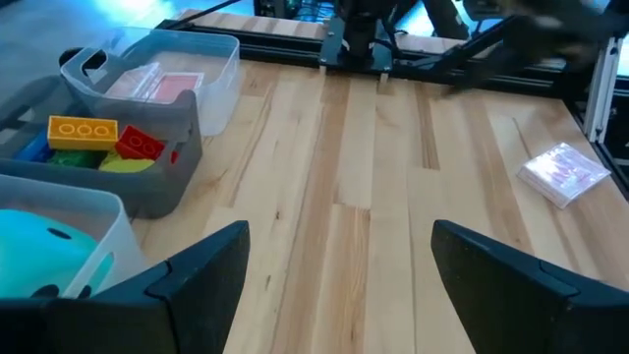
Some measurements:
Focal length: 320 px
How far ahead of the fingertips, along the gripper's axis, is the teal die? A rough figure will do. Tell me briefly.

Around 9 centimeters forward.

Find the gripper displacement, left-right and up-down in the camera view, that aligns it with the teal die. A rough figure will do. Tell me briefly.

Slide 20 centimeters left and 7 centimeters down.

